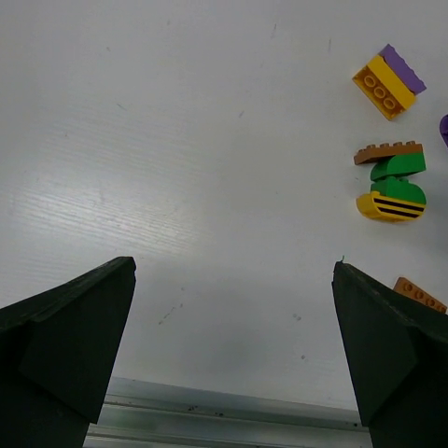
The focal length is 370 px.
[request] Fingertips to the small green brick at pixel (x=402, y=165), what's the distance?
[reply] 288 millimetres
